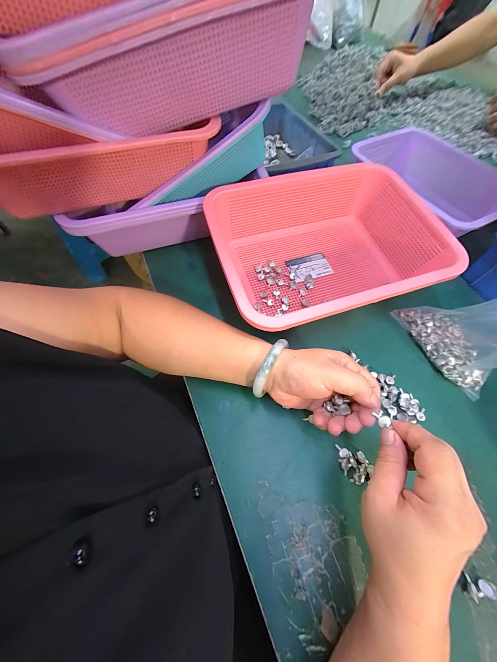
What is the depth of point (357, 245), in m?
0.287
